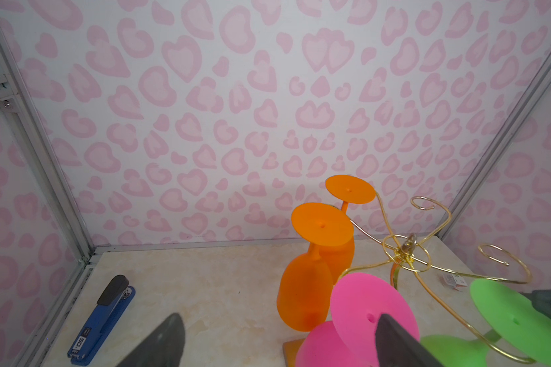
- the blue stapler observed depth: 43.5 cm
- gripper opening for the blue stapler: 5.1 cm
